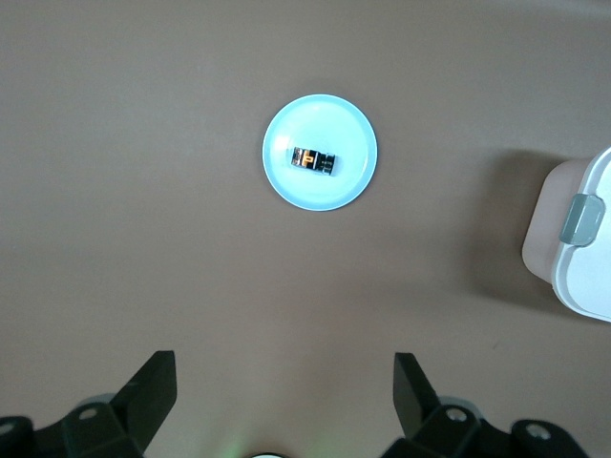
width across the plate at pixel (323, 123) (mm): 185
